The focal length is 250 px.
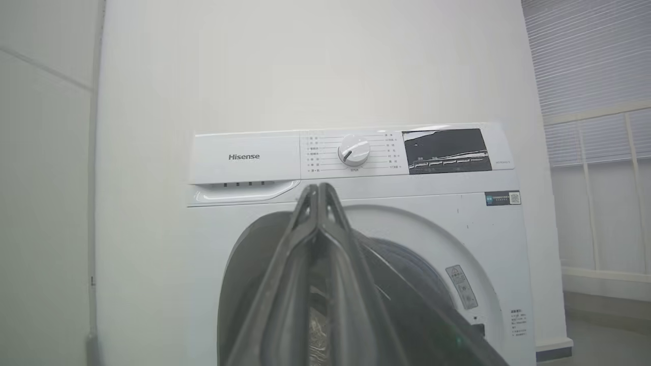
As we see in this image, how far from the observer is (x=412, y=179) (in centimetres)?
46.7

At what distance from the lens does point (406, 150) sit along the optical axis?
483 millimetres

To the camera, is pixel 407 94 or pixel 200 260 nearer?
pixel 200 260

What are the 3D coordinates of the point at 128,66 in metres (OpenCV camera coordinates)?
(-0.646, -0.363, 0.800)

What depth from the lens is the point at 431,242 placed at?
0.456 m

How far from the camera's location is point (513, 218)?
0.453m

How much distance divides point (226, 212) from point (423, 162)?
0.376m

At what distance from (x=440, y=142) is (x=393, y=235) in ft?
0.680

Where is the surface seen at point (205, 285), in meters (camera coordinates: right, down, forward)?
(-0.202, 0.186, 0.420)

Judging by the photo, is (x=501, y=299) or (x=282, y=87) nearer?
(x=501, y=299)

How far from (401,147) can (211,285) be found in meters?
0.422

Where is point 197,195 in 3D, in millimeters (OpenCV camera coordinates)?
(-225, 35, 441)

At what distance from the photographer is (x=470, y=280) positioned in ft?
1.469

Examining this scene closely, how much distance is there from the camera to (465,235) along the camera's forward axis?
17.55 inches

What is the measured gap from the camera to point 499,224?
45.1cm

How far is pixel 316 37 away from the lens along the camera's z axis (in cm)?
80.3

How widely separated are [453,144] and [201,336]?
57.4cm

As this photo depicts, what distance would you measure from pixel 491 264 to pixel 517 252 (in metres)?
0.055

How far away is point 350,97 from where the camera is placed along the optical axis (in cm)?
79.1

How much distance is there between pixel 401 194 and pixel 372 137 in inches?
4.85
